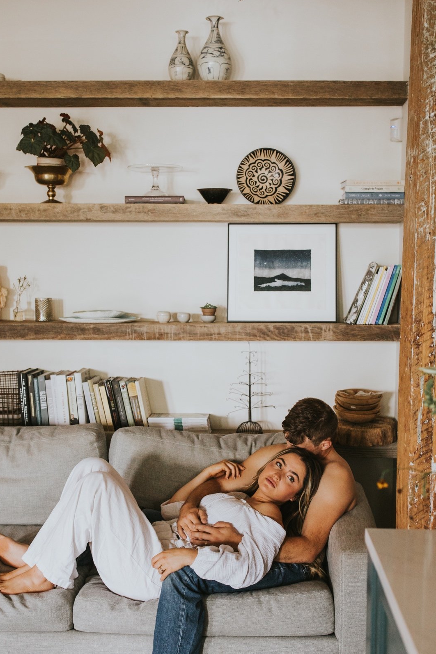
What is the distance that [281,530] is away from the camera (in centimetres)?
213

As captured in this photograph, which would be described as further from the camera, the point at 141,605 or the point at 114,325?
the point at 114,325

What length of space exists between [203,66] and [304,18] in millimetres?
541

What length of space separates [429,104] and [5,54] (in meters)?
2.20

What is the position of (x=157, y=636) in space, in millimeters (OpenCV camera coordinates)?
(-186, 954, 1972)

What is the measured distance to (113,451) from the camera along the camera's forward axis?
2.70 metres

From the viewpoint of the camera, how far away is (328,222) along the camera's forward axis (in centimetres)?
301

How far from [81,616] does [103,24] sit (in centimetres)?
257

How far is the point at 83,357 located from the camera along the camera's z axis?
3237mm

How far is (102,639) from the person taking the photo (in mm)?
2052

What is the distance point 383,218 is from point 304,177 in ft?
1.45

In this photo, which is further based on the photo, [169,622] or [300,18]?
[300,18]

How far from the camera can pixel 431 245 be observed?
174 cm

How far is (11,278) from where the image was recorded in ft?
10.6

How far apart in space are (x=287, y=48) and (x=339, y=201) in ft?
2.52

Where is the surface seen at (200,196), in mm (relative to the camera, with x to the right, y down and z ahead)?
(-85, -619, 3148)

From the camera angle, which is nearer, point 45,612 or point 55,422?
point 45,612

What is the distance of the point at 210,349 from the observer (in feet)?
10.5

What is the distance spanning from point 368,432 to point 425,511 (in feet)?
3.41

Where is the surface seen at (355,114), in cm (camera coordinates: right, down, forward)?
(64, -99, 312)

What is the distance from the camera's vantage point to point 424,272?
1.76 meters
